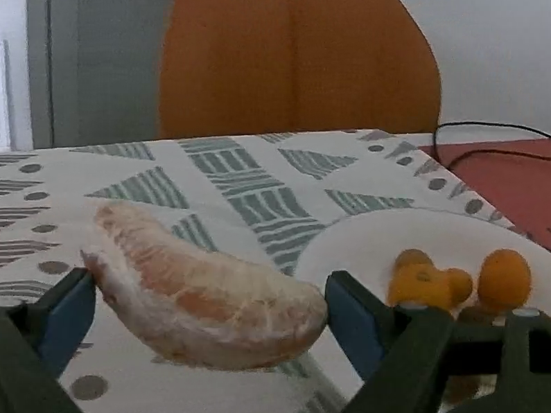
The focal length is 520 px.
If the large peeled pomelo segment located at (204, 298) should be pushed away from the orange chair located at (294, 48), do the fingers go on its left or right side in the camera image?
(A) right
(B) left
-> A
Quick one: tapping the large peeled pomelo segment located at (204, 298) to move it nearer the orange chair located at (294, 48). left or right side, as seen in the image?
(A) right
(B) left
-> B
